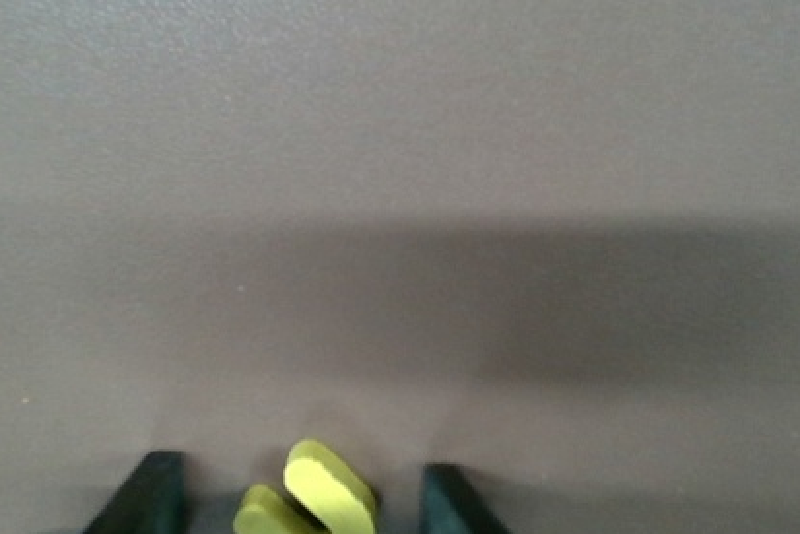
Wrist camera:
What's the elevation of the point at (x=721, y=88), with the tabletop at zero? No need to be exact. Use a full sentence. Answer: Measured up from the tabletop, the point at (x=721, y=88) is at 0 mm.
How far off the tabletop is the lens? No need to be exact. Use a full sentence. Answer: The camera is 141 mm above the tabletop.
